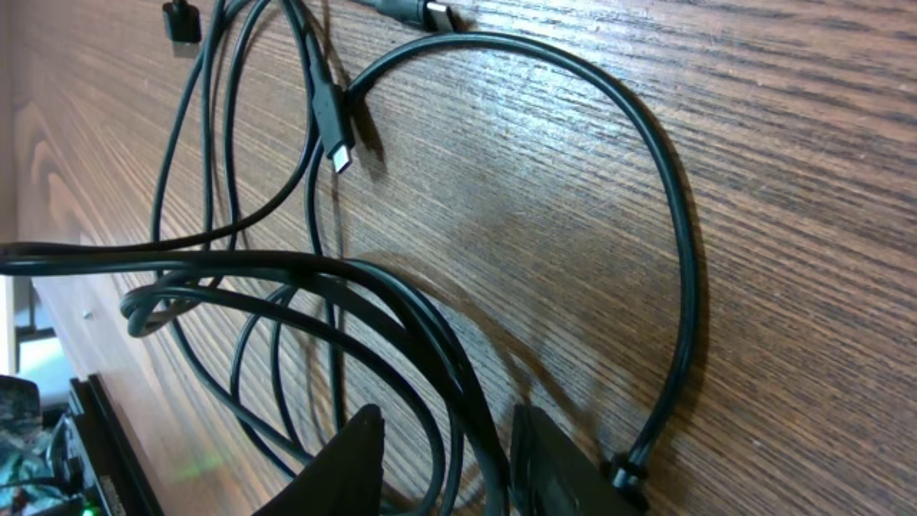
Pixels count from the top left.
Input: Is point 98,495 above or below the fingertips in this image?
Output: below
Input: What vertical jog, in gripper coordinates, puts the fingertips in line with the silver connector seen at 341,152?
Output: 0.039 meters up
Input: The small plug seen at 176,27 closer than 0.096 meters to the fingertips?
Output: no
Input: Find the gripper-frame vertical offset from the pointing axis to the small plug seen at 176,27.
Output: 0.079 meters up
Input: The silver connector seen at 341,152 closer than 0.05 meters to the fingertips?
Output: no
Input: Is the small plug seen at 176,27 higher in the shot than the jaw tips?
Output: yes
